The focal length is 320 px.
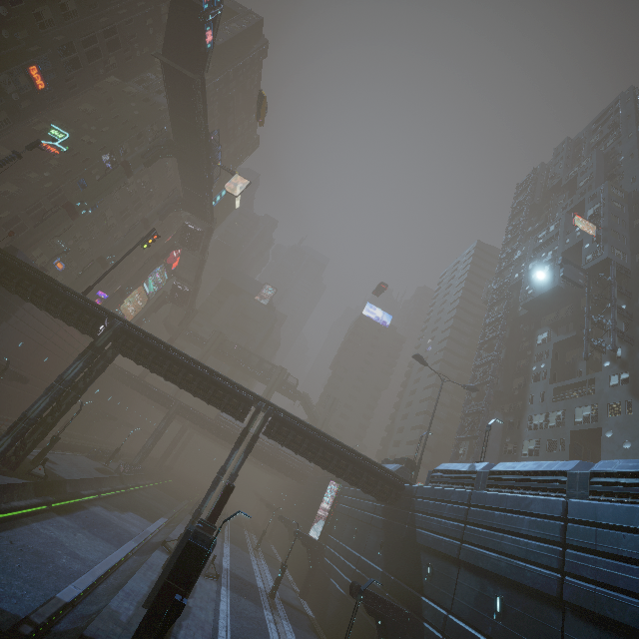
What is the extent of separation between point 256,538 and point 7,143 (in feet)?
211

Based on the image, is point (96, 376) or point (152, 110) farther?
point (152, 110)

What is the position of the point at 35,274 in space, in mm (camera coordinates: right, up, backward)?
(-22352, 3575, -25141)

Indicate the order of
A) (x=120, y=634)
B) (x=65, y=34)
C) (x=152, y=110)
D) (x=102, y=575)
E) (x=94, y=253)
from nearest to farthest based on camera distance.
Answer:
1. (x=120, y=634)
2. (x=102, y=575)
3. (x=65, y=34)
4. (x=152, y=110)
5. (x=94, y=253)

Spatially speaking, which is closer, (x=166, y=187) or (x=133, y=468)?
(x=133, y=468)

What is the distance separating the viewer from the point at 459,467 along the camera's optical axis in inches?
860

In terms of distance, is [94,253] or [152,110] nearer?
[152,110]

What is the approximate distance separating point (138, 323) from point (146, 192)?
83.9 ft

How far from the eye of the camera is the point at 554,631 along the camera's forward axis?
1159cm

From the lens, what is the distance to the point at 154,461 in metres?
73.5

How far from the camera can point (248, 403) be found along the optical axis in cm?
2536

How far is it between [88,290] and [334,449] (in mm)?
25967

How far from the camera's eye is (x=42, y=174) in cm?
3972

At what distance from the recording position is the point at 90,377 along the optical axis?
82.8 ft

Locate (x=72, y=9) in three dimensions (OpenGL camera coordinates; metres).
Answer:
(-25.57, 32.08, -33.06)

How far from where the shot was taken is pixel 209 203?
173 feet

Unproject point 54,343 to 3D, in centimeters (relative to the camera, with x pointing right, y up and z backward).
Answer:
(-3267, -301, -3938)

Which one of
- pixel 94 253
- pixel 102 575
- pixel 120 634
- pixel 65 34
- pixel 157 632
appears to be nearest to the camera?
pixel 157 632

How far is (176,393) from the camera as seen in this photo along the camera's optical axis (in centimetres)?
6612

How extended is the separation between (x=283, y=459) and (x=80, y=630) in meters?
45.7

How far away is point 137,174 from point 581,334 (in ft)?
223

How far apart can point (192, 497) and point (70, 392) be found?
44137mm

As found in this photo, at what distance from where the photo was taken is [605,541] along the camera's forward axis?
11.4 metres
